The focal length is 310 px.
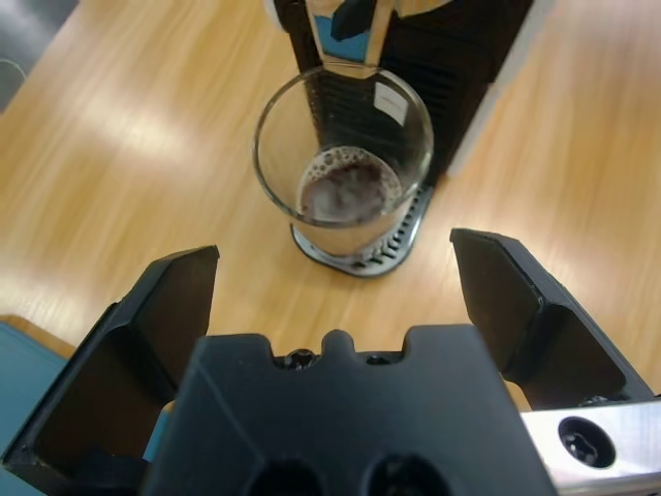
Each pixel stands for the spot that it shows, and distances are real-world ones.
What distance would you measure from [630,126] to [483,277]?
23.7cm

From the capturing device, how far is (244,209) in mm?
238

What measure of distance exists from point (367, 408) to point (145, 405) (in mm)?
67

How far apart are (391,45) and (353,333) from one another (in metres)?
0.16

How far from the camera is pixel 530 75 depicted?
0.24 meters

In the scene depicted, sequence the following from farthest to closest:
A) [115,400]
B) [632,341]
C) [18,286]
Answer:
[18,286]
[632,341]
[115,400]

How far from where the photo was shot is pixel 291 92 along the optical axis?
132mm

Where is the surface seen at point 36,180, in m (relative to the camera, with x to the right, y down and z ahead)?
(-0.262, -0.077, 0.262)

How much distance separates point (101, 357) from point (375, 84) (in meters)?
0.14

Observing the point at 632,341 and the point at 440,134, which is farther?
the point at 632,341

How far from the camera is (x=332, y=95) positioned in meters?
0.14

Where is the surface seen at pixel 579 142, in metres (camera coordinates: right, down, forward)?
(0.180, -0.093, 0.224)

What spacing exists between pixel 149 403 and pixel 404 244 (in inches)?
6.17

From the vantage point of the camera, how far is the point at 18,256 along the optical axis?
24.8 centimetres

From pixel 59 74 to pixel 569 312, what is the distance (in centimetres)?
43.3

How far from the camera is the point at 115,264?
239 mm

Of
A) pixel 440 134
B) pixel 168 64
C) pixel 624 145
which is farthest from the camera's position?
pixel 168 64

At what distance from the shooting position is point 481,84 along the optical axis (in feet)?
0.39

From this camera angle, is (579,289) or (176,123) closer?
(579,289)

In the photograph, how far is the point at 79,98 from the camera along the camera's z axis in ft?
0.90

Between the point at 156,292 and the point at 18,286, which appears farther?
the point at 18,286

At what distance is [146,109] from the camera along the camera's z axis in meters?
0.27

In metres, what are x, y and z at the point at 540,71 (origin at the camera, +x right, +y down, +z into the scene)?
(0.161, -0.155, 0.239)
